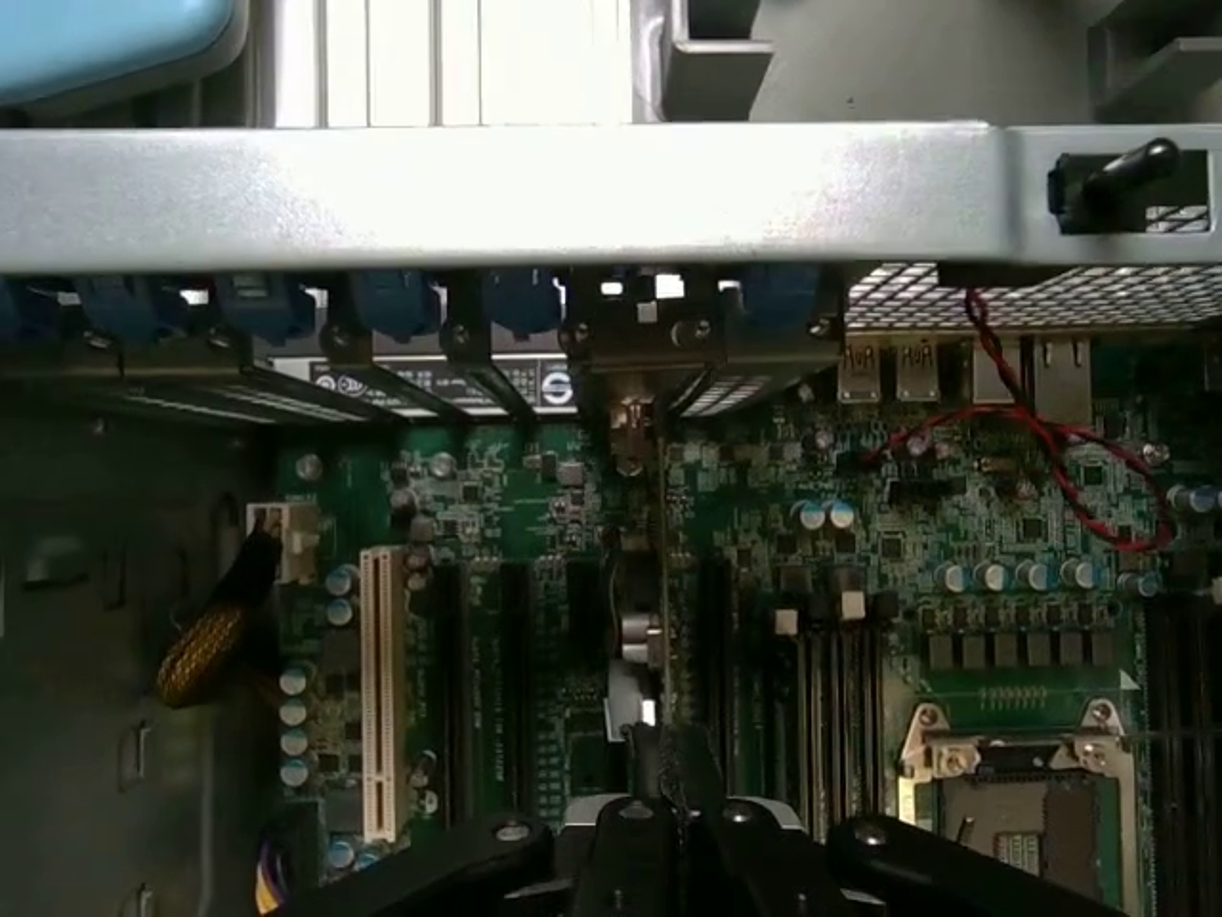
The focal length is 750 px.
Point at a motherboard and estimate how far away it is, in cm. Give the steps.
Location: (902, 635)
Edge pixels: (279, 629), (1198, 629)
Apparent size = 1198 - 279 = 919 px
True size ~ 29.1 cm
Depth = focal length * true size / apparent size = 750 * 29.1 / 919 = 23.7 cm
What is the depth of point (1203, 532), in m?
0.24
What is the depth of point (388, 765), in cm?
22.2
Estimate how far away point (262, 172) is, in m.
0.09
